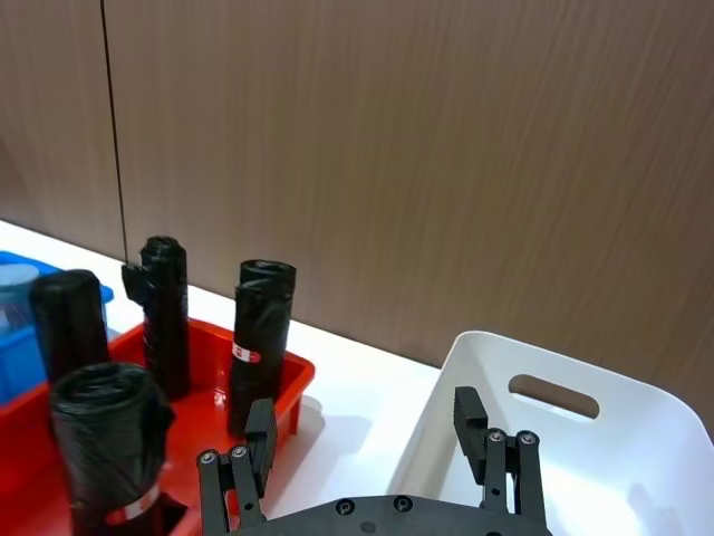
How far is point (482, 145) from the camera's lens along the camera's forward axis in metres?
0.439

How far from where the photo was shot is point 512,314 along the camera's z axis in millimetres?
492

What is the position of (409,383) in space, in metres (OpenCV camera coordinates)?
(0.064, 0.134, 0.515)

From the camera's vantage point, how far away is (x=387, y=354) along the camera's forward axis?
1.839 ft

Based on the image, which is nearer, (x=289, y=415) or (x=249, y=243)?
(x=289, y=415)

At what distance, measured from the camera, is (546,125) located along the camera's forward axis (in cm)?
41.3

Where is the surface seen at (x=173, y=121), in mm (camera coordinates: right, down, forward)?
(-233, -189, 560)

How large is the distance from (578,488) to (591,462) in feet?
0.087

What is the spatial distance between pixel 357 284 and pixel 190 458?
0.268 metres

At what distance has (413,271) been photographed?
0.517m

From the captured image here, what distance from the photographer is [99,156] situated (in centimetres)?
62.3

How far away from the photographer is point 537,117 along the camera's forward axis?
0.413 metres

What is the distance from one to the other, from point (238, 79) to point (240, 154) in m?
0.086

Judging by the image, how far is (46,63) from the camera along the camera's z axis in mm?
594

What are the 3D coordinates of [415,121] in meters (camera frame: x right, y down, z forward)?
(0.063, -0.153, 0.454)

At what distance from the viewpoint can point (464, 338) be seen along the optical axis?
0.404m

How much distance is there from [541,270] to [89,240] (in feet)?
2.176

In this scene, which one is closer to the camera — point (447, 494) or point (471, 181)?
point (447, 494)

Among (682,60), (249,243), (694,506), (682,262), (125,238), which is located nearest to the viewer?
(694,506)

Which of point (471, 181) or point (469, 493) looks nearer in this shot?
point (469, 493)

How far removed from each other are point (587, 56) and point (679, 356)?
311 mm

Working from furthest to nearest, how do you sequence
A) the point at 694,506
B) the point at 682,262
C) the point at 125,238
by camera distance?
the point at 125,238 > the point at 682,262 > the point at 694,506

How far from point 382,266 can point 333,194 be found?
10.3cm
